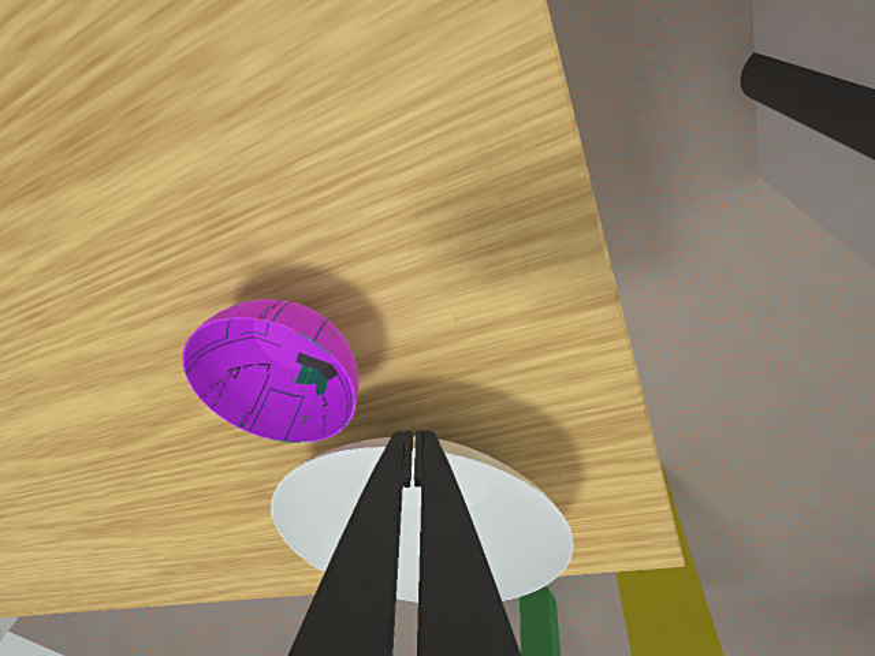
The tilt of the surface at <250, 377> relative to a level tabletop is 56 deg.
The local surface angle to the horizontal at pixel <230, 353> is 56 deg.
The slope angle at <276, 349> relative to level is 0 deg.
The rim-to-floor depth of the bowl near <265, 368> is 4.1 centimeters.
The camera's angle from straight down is 38 deg.
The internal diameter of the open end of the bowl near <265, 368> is 9.3 centimeters.
